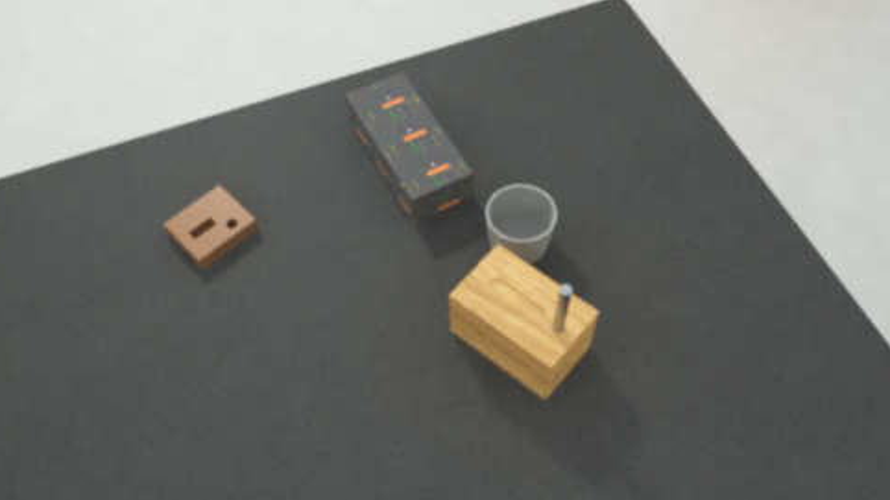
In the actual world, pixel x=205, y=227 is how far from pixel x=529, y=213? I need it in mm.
355 millimetres

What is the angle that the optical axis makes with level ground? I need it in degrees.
57 degrees

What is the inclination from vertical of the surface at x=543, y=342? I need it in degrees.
90 degrees

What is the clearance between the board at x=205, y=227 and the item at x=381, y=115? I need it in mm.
153 millimetres

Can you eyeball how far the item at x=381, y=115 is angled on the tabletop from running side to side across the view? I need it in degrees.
62 degrees

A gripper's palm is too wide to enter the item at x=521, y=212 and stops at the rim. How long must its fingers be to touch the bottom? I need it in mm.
46 millimetres

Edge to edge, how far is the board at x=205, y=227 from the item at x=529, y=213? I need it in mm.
252 millimetres

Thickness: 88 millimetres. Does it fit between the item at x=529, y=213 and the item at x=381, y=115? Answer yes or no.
No

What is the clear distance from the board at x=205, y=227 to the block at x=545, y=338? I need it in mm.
248 millimetres

